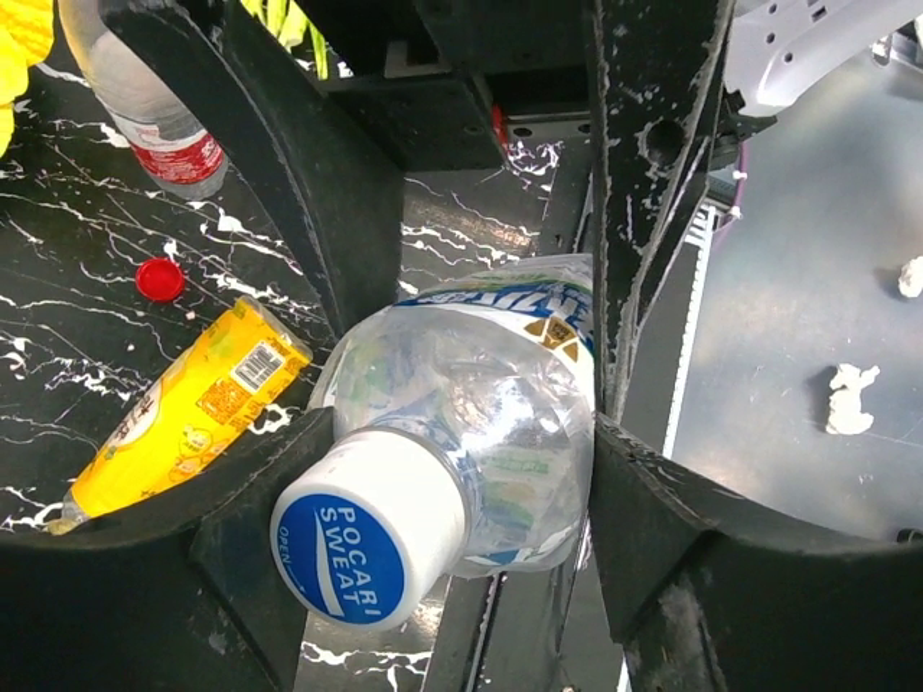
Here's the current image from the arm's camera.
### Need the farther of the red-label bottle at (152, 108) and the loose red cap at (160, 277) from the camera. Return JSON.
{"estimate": "loose red cap"}

